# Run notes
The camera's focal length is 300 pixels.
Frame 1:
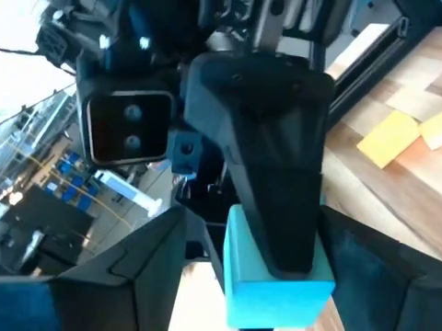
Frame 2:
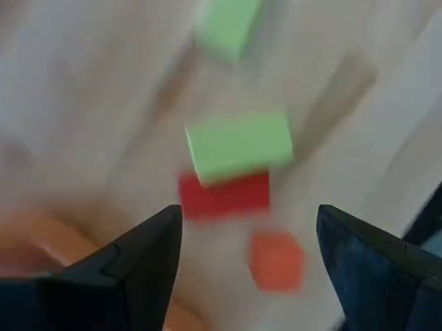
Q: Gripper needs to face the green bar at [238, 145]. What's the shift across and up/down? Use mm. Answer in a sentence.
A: Move 3 millimeters to the left and 8 millimeters up to align with the green bar at [238, 145].
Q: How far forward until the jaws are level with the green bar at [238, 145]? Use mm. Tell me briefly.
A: 73 millimeters ahead.
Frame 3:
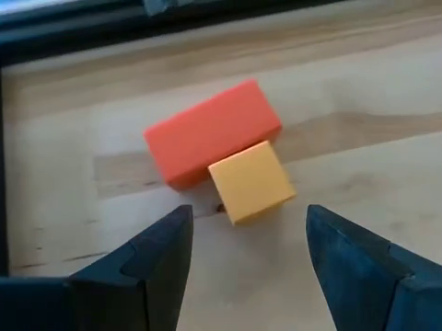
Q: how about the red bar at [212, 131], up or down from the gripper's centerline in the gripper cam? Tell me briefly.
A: Looks like up.
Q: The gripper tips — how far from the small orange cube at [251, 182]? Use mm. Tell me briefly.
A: The small orange cube at [251, 182] is 29 millimeters away.
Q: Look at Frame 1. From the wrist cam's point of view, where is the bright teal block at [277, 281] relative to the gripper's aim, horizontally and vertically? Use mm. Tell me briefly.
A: You'd go 4 millimeters to the right and 3 millimeters down.
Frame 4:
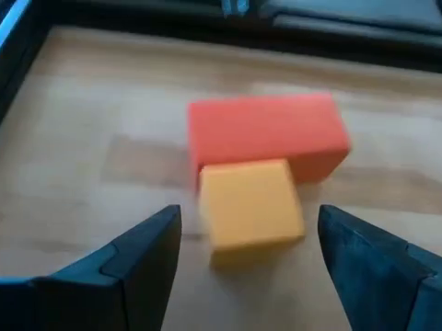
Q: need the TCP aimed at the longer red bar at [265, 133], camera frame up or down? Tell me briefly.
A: Up, as the camera sees it.
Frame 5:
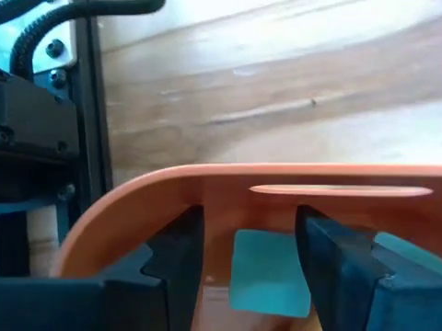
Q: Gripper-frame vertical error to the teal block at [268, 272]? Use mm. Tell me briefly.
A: Moving 23 millimeters down aligns it.
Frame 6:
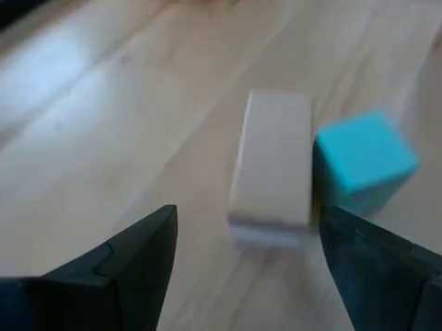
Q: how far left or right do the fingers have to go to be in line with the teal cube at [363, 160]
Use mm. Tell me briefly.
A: Estimate: 43 millimeters to the right.
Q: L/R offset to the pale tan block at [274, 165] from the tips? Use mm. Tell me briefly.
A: About 9 millimeters to the right.
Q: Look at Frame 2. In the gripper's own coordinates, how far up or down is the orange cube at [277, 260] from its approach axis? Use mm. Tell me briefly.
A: Offset is 70 millimeters down.
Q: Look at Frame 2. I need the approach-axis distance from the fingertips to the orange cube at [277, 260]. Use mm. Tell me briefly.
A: Approximately 69 millimeters.
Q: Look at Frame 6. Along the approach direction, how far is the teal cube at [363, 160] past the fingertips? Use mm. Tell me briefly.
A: Approximately 12 millimeters.
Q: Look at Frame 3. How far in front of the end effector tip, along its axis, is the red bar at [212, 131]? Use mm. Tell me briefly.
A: That'd be 43 millimeters.
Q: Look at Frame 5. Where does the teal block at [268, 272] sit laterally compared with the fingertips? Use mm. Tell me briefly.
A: My estimate is 7 millimeters to the right.
